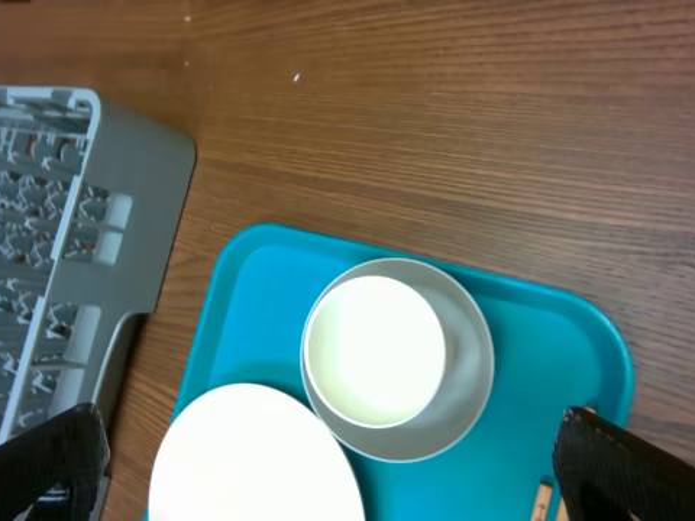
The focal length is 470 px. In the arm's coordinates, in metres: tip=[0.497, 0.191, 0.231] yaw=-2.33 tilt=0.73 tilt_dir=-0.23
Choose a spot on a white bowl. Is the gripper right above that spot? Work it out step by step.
White bowl: pixel (407, 442)
Where the gripper would land: (461, 378)
Error right in the picture ≈ -0.035 m
Error up in the picture ≈ -0.039 m
Picture right, in the arm's axes = (cos(yaw), sin(yaw)) = (cos(-2.33), sin(-2.33)) = (-0.688, -0.725)
Picture up, in the arm's axes = (-sin(yaw), cos(yaw)) = (0.725, -0.688)
Move = error right · picture right + error up · picture up = -0.035 · (-0.688, -0.725) + (-0.039) · (0.725, -0.688) = (-0.004, 0.052) m
Goal = tip + move = (0.497, 0.191) + (-0.004, 0.052) = (0.493, 0.243) m
Length of the move = √((-0.004)² + 0.052²) = 0.052 m
Lined up (within 0.02 m)? 0.052 ≥ 0.02, so no
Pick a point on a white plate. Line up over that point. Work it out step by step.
White plate: pixel (249, 462)
Where the gripper would land: (461, 378)
Error right in the picture ≈ -0.170 m
Error up in the picture ≈ -0.072 m
Picture right, in the arm's axes = (cos(yaw), sin(yaw)) = (cos(-2.33), sin(-2.33)) = (-0.688, -0.725)
Picture up, in the arm's axes = (-sin(yaw), cos(yaw)) = (0.725, -0.688)
Move = error right · picture right + error up · picture up = -0.170 · (-0.688, -0.725) + (-0.072) · (0.725, -0.688) = (0.065, 0.173) m
Goal = tip + move = (0.497, 0.191) + (0.065, 0.173) = (0.562, 0.364) m
Length of the move = √(0.065² + 0.173²) = 0.185 m
Lined up before the move (within 0.02 m)? 0.185 ≥ 0.02, so no
